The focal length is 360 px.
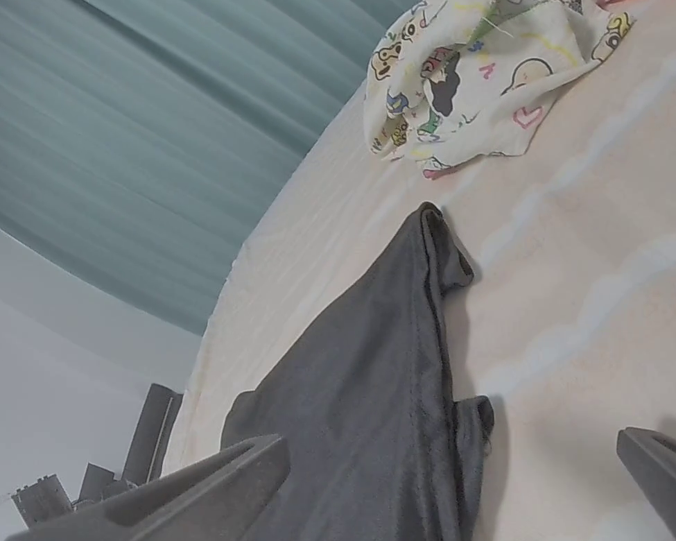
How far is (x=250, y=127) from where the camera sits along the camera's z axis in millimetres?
1681

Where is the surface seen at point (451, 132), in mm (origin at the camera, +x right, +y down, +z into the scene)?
(82, -105, 250)

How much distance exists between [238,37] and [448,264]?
1635mm

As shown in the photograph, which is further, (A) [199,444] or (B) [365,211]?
(A) [199,444]

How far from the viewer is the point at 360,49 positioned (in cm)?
139.6

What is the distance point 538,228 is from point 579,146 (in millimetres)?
54

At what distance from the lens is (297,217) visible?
0.80 meters

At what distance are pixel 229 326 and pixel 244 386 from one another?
0.41 metres

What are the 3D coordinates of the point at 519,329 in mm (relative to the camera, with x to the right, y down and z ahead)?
(81, 27, 147)

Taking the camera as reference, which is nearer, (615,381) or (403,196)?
(615,381)

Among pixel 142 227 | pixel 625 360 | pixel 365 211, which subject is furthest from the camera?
pixel 142 227

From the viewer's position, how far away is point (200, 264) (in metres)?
2.32

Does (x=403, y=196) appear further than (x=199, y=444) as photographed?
No

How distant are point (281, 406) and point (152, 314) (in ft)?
8.87

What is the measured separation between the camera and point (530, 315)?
145mm

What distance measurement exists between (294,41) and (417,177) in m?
1.42

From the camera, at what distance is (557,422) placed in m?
0.11

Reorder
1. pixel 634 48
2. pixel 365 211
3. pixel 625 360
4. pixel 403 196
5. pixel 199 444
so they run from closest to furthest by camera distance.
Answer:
1. pixel 625 360
2. pixel 634 48
3. pixel 403 196
4. pixel 365 211
5. pixel 199 444

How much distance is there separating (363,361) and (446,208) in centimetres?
12.4

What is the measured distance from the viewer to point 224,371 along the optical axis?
0.71 meters

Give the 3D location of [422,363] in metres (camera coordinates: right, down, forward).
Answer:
(0.042, 0.047, 0.177)

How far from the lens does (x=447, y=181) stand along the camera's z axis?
0.27m

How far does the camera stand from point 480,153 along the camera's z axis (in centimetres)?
22.8
